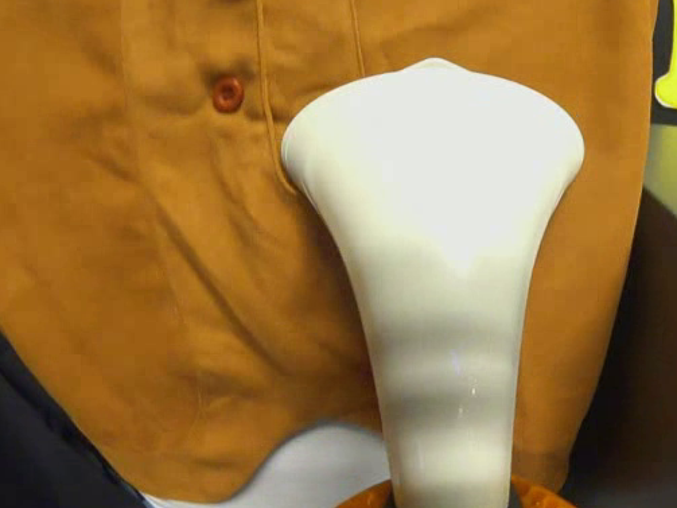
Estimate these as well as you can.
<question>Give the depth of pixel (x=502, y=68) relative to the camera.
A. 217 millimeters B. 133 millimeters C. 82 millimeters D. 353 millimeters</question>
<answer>B</answer>
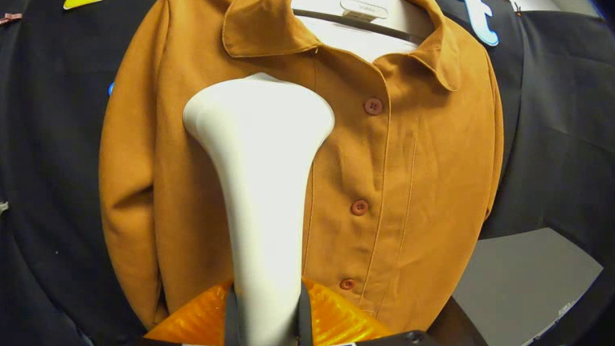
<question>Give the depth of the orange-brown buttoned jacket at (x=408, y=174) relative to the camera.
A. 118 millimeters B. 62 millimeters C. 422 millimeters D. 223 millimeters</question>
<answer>D</answer>
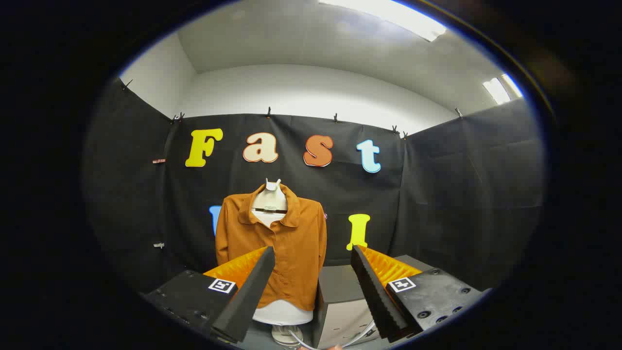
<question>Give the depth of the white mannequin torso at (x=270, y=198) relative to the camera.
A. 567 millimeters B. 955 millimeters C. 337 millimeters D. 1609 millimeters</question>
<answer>A</answer>
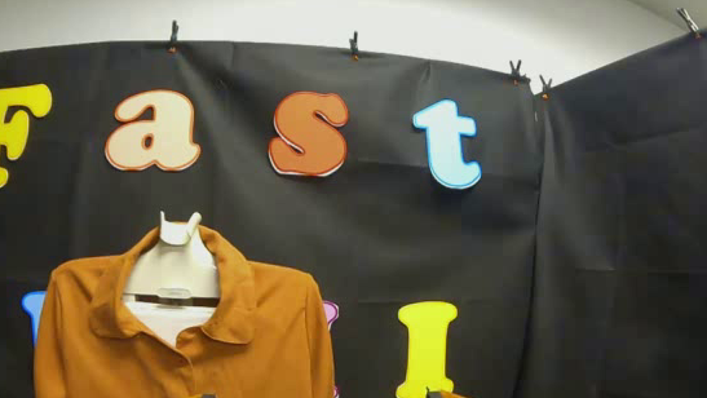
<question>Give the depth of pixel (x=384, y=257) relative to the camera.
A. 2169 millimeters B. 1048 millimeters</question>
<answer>B</answer>
